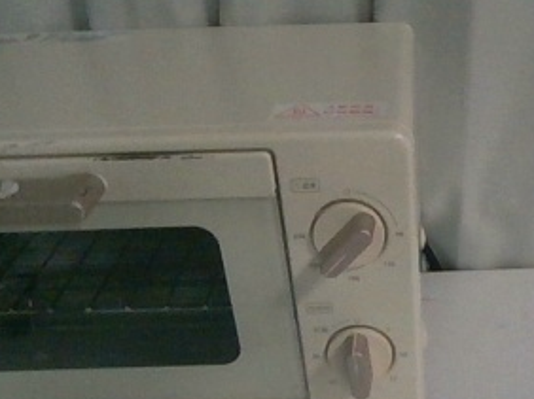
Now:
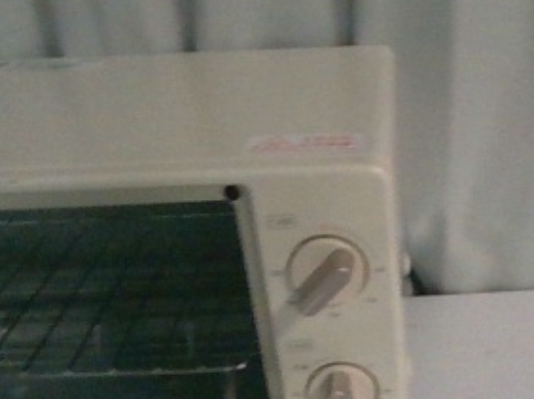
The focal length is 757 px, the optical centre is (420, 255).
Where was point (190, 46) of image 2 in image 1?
[215, 22]
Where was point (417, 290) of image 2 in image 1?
[431, 265]
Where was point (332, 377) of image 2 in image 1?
[351, 339]
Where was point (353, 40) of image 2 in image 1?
[374, 19]
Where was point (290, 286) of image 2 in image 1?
[313, 249]
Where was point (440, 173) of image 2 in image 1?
[456, 149]
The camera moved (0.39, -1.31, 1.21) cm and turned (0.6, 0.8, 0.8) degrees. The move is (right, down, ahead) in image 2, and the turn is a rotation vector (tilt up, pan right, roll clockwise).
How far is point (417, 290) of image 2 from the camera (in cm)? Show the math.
Match in image 1: (431, 265)
Lens distortion: small
Corrected for the turn = (431, 265) rotated by (-0.6, -0.8, -0.8) degrees = (421, 273)
Parallax in y = 273 - 290 = -17 px
Pixels from centre = 273 - 255 = 18 px
Depth = (focal length · move down - pixels from centre · move ahead) / parallax = (757 · (-1.31) - 18 · 1.21) / (-17) = (-991.67 - 21.78) / (-17) = -1013.45 / (-17) = 59.6 cm
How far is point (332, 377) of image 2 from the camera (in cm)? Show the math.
Match in image 1: (351, 339)
Lens distortion: small
Corrected for the turn = (351, 339) rotated by (-0.6, -0.8, -0.8) degrees = (341, 348)
Parallax in y = 348 - 377 = -29 px
Pixels from centre = 348 - 255 = 93 px
Depth = (focal length · move down - pixels from centre · move ahead) / parallax = (757 · (-1.31) - 93 · 1.21) / (-29) = (-991.67 - 112.53) / (-29) = -1104.2 / (-29) = 38.1 cm
